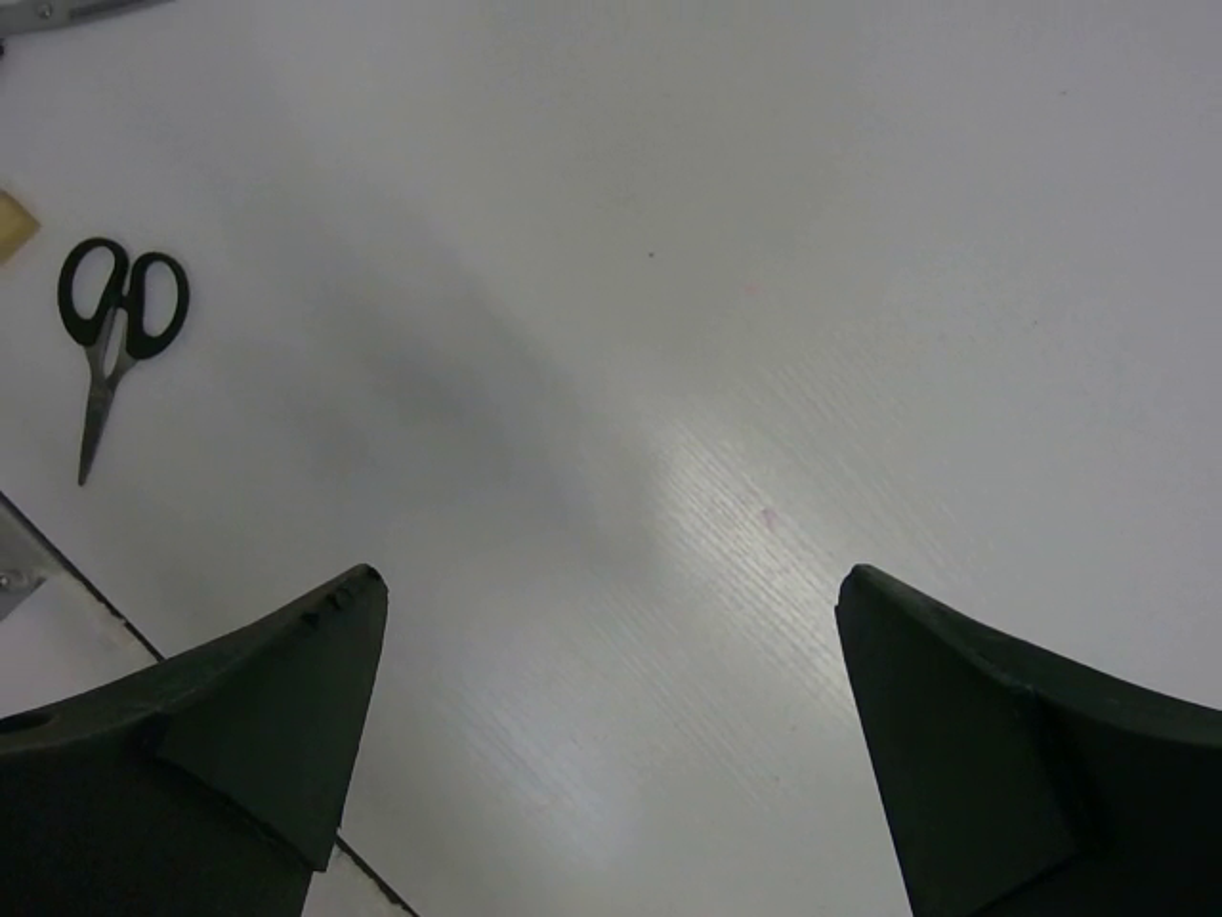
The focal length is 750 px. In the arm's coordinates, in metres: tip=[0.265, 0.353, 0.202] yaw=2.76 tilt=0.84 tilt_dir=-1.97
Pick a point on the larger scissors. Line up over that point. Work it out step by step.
Larger scissors: pixel (90, 333)
Where the gripper would land: (604, 510)
Error right in the picture ≈ -0.242 m
Error up in the picture ≈ 0.085 m
Picture right, in the arm's axes = (cos(yaw), sin(yaw)) = (cos(2.76), sin(2.76)) = (-0.928, 0.372)
Picture up, in the arm's axes = (-sin(yaw), cos(yaw)) = (-0.372, -0.928)
Move = error right × picture right + error up × picture up = -0.242 × (-0.928, 0.372) + 0.085 × (-0.372, -0.928) = (0.193, -0.169) m
Goal = tip + move = (0.265, 0.353) + (0.193, -0.169) = (0.458, 0.184) m
Length of the move = √(0.193² + (-0.169)²) = 0.257 m
Already lined up (within 0.02 m)? 0.257 ≥ 0.02, so no
